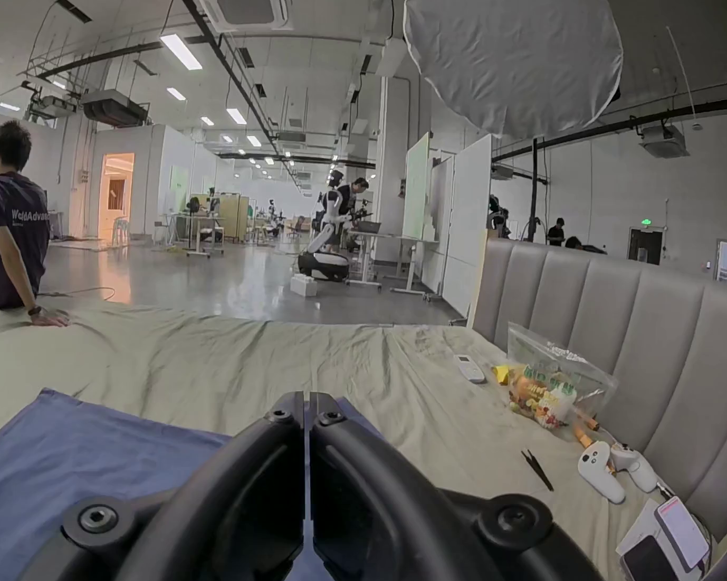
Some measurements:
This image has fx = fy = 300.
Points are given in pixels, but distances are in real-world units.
| measured distance the spot at (323,77) to the spot at (289,148) | 200 cm |
| spatial distance the spot at (439,59) to the spot at (302,234) | 606 cm |
| the spot at (439,59) distance to camera | 91 cm |
| camera depth of the spot at (289,148) | 674 cm |
| estimated depth of the spot at (345,55) | 523 cm |
| depth of the spot at (323,77) | 589 cm |
| the spot at (302,234) depth (from camera) | 671 cm |
